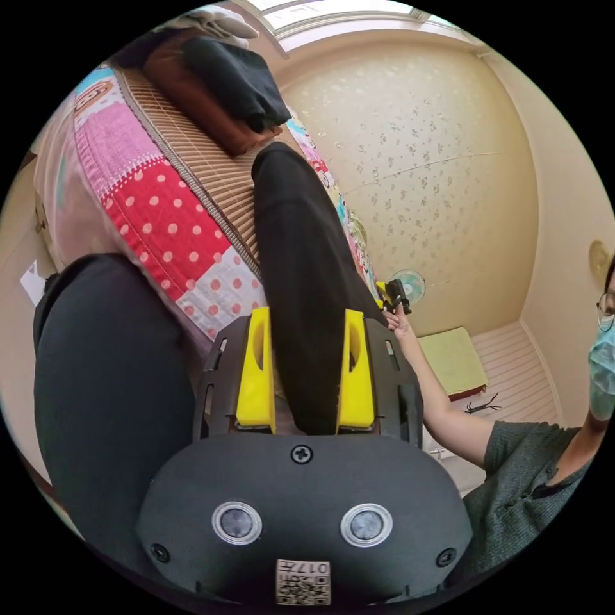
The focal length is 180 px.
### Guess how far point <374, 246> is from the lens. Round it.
Depth: 1.67 metres.

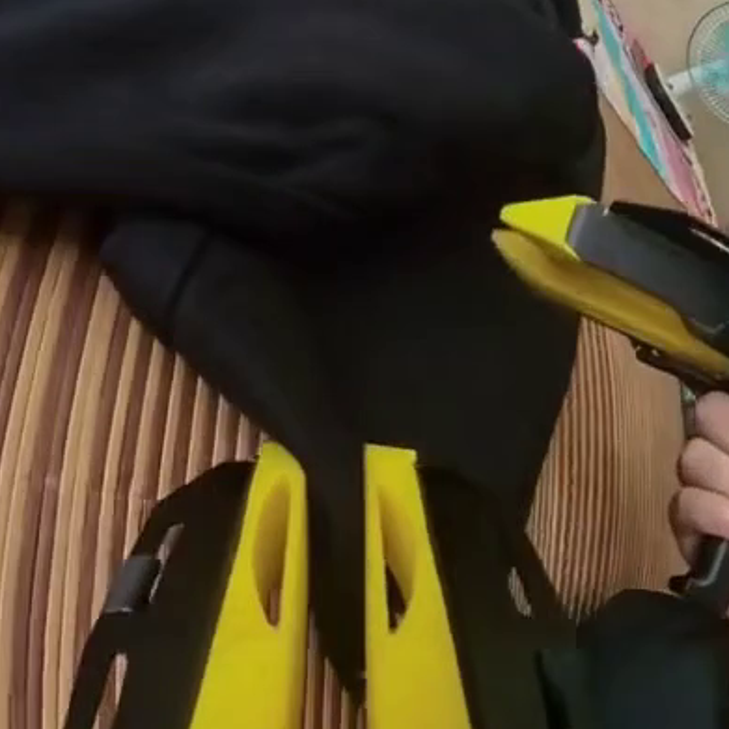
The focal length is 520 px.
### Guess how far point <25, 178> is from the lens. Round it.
Depth: 0.13 metres.

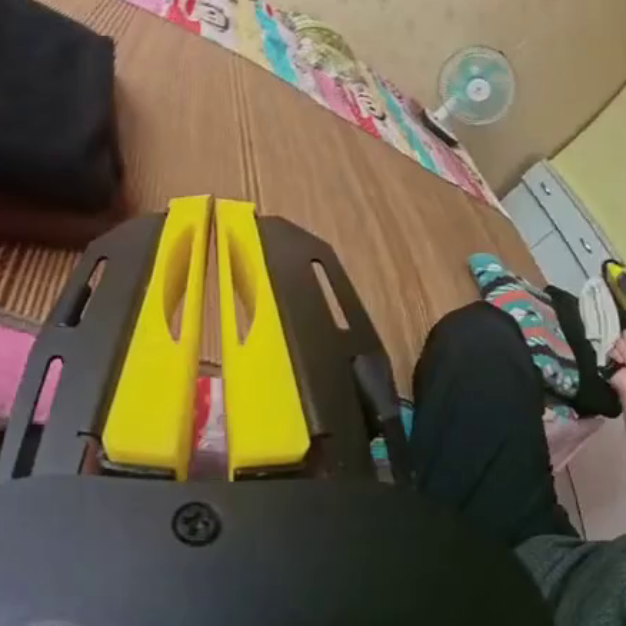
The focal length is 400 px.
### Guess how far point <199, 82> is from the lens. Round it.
Depth: 0.64 metres.

